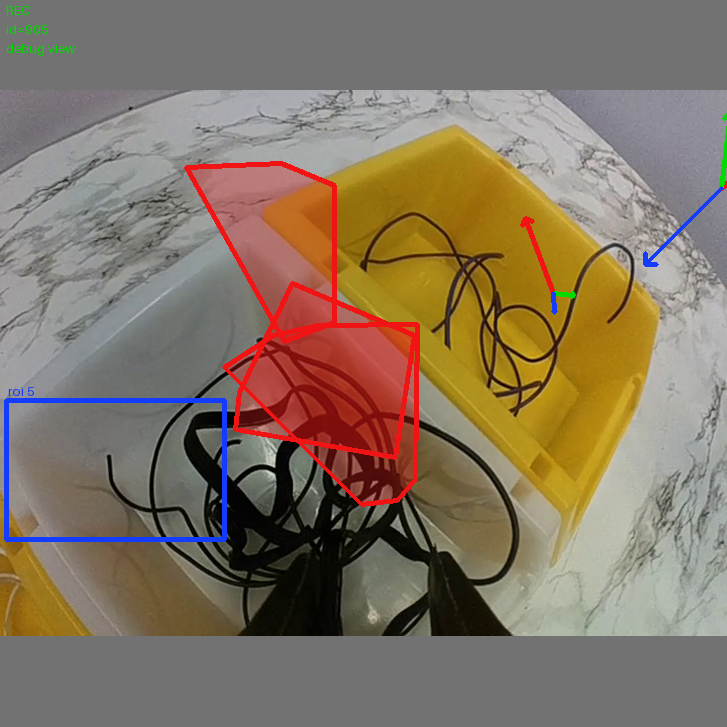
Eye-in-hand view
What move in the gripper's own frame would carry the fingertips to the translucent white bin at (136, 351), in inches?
left by 2.9, up by 1.9, forward by 1.4
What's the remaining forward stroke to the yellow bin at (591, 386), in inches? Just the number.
4.6
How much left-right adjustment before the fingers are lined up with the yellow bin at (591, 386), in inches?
right by 5.1
